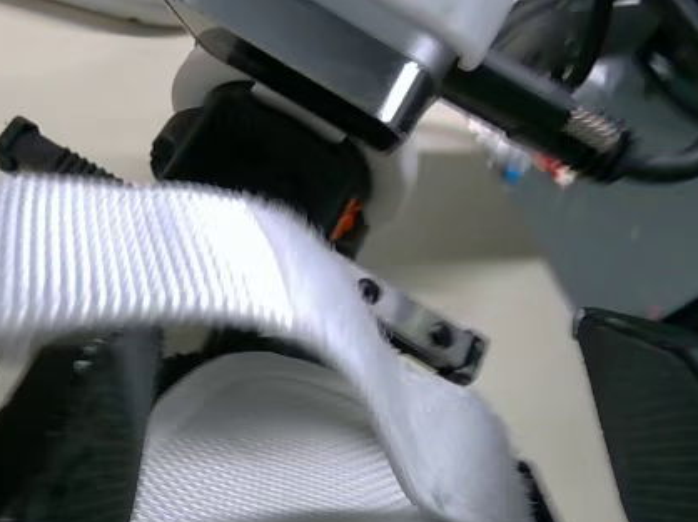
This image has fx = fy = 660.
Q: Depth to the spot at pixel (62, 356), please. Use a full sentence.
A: Relative to the camera, the spot at pixel (62, 356) sits at a depth of 7.1 cm.
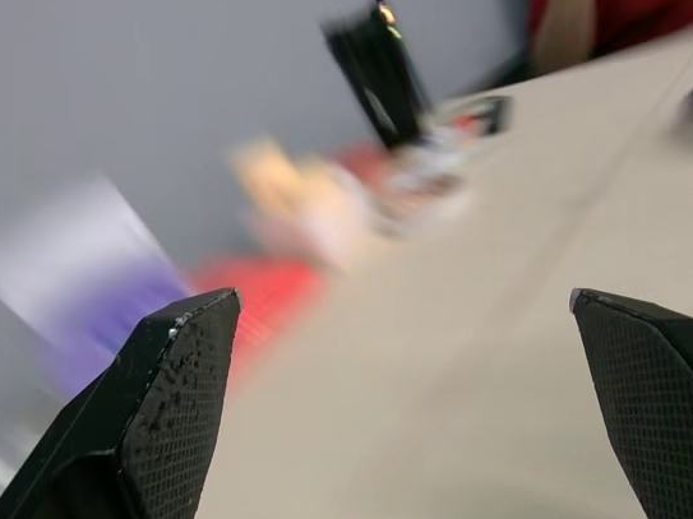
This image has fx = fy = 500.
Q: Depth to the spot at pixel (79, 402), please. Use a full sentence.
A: Relative to the camera, the spot at pixel (79, 402) sits at a depth of 6.2 cm.
